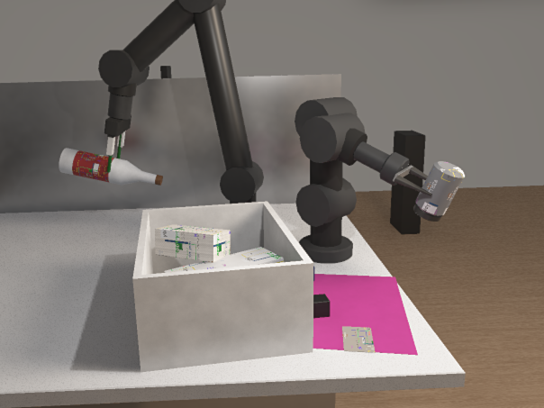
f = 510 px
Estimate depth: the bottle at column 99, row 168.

1.468 m

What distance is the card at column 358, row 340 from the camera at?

0.947 m

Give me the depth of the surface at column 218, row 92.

1.339 m

